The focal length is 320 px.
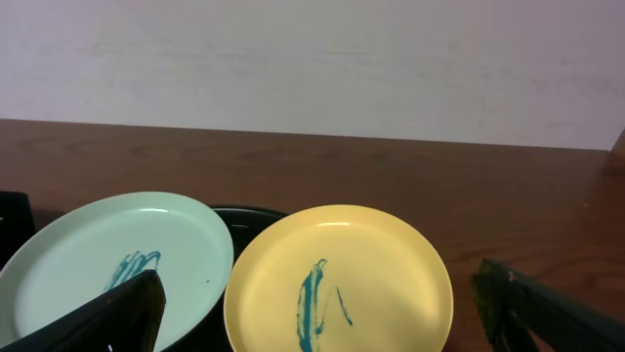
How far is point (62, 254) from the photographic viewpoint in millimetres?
287

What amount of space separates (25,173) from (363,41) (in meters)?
0.55

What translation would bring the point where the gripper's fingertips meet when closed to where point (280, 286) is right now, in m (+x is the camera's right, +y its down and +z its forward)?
(-0.026, 0.064, 0.186)

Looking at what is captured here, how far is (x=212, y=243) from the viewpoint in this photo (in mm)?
317

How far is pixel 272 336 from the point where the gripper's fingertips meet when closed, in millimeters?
177

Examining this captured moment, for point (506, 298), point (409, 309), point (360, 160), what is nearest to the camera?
point (506, 298)

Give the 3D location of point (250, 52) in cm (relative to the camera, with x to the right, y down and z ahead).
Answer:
(-10.2, -21.0, 54.4)

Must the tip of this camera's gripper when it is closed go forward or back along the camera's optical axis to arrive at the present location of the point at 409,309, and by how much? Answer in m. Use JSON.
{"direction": "forward", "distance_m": 0.157}

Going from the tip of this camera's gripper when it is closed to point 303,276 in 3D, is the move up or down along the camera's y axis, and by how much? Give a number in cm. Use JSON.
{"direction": "down", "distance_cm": 5.7}

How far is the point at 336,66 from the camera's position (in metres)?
0.55

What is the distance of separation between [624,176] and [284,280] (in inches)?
24.27

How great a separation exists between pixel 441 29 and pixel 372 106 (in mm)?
166

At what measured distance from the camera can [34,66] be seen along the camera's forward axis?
57.0cm

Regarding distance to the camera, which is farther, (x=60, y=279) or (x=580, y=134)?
(x=580, y=134)

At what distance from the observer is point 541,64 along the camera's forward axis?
540 millimetres

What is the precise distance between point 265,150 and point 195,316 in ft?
1.11

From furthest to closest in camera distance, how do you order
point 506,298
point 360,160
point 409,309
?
point 360,160 > point 409,309 > point 506,298

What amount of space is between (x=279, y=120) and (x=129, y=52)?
0.944 feet

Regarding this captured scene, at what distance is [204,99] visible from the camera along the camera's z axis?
589 millimetres

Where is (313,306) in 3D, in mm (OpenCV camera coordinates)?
(4, 110, 265)

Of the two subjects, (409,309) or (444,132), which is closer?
(409,309)

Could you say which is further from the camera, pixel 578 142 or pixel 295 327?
pixel 578 142

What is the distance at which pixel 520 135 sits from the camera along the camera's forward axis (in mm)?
606

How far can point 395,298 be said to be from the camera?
261 millimetres

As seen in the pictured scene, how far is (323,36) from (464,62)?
247 millimetres

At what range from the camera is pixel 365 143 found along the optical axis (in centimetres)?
60.0

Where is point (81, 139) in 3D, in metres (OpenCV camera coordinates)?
(-0.408, -0.063, 0.561)
